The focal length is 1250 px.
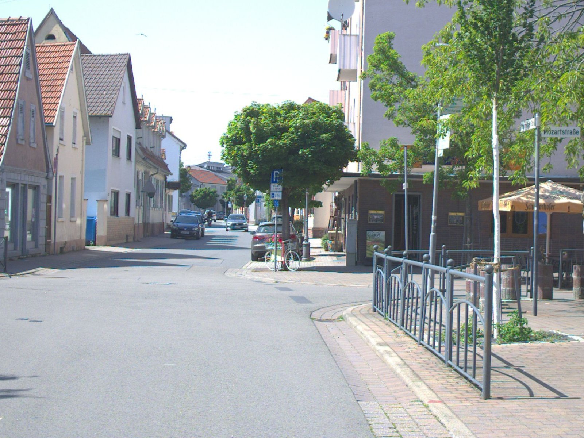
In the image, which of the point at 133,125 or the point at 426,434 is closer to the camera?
the point at 426,434

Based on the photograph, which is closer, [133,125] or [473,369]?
[473,369]

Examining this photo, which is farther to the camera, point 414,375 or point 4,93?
point 4,93

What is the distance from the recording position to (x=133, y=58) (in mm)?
60211

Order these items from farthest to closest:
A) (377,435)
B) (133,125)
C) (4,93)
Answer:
(133,125) > (4,93) > (377,435)

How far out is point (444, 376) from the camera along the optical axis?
11279mm

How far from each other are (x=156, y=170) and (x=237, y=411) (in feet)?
216

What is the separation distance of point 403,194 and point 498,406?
2999 centimetres

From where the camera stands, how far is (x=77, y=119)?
152 ft

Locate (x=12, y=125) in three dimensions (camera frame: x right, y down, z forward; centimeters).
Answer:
(-836, -277, 3743)

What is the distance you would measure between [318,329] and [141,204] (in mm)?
47552

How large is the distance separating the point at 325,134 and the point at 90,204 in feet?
52.0

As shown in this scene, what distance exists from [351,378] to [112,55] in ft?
168

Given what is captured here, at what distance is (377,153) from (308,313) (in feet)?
48.3

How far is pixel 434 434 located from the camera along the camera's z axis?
27.6 feet

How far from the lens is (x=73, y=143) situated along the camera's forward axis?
45.7 m

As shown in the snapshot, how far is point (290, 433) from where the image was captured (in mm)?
8447

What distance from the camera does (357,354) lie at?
46.0 ft

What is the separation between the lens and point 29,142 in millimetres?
38660

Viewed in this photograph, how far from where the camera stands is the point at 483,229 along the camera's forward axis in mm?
34397

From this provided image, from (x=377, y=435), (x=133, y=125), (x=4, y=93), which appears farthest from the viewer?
(x=133, y=125)

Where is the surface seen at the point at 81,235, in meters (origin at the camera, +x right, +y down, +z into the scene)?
(-8.01, 0.63, 47.66)

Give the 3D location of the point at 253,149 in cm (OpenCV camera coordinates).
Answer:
(-115, -207, 3717)
